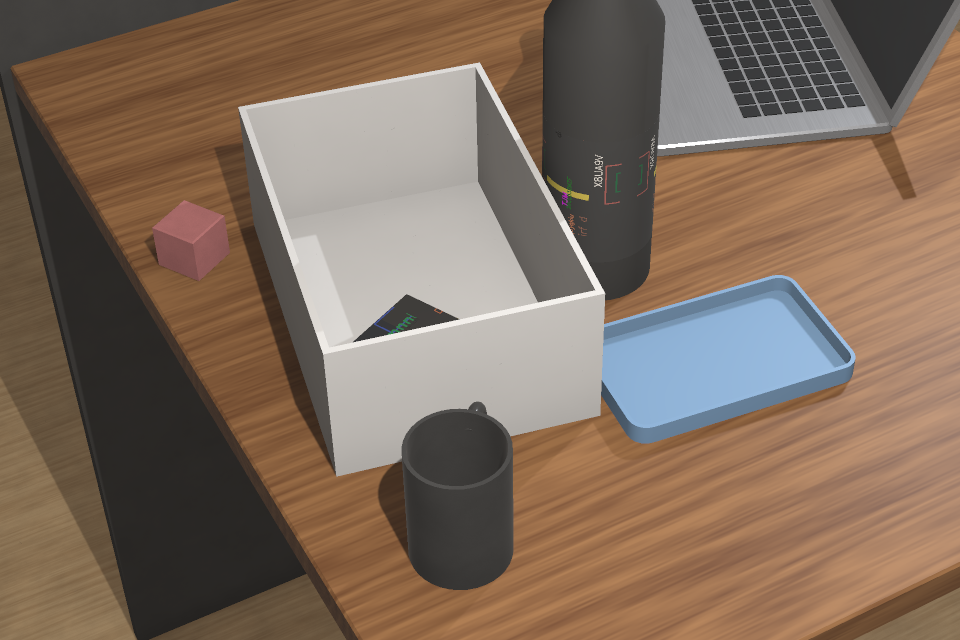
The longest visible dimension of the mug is 0.12 m.
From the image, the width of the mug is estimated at 0.07 m.
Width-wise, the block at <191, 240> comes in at 0.06 m.
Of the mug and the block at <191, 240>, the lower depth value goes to the mug.
